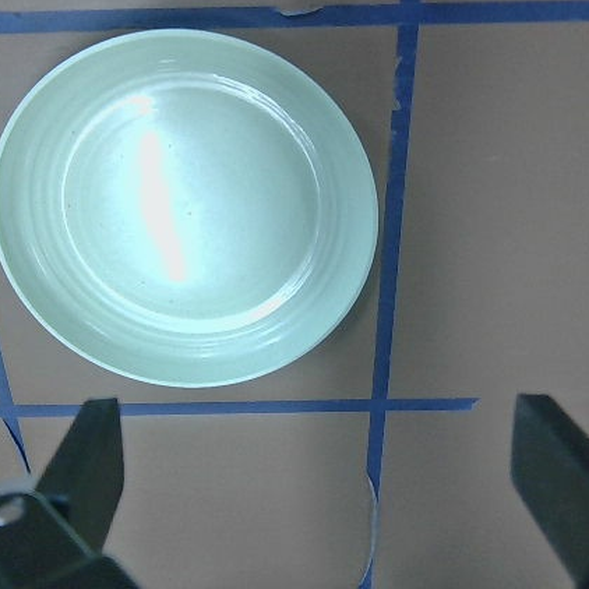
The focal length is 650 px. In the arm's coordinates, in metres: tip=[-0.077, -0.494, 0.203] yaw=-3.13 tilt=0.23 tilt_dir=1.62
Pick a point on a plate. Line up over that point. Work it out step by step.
Plate: pixel (182, 190)
Where the gripper would land: (294, 167)
Gap right in the image ~ -0.058 m
Gap up in the image ~ -0.012 m
Image right, in the arm's axes = (cos(yaw), sin(yaw)) = (cos(-3.13), sin(-3.13)) = (-1.000, -0.012)
Image up, in the arm's axes = (-sin(yaw), cos(yaw)) = (0.012, -1.000)
Move = gap right * image right + gap up * image up = -0.058 * (-1.000, -0.012) + (-0.012) * (0.012, -1.000) = (0.058, 0.013) m
New position = tip + move = (-0.077, -0.494) + (0.058, 0.013) = (-0.019, -0.481) m
Length of the move = sqrt(0.058**2 + 0.013**2) = 0.059 m
Already lined up (within 0.02 m)? 0.059 >= 0.02, so no
